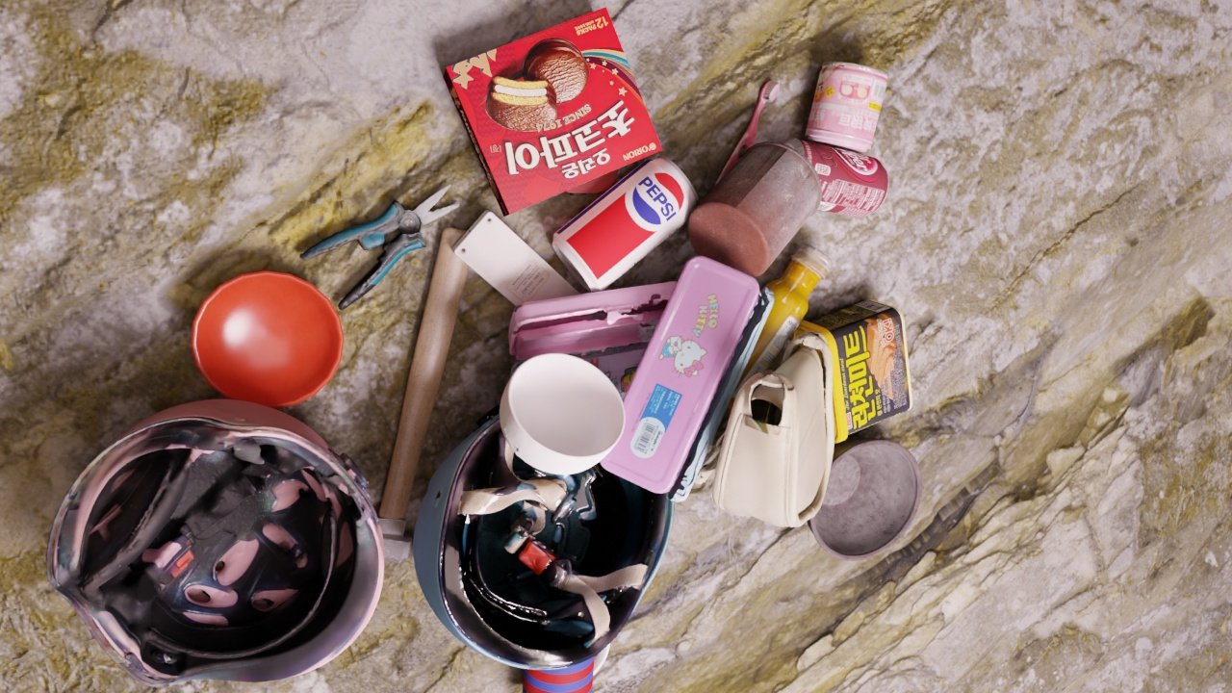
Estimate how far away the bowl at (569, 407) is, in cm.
74.9
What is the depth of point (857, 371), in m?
0.929
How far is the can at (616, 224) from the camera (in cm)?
83.4
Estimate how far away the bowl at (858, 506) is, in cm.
101.1
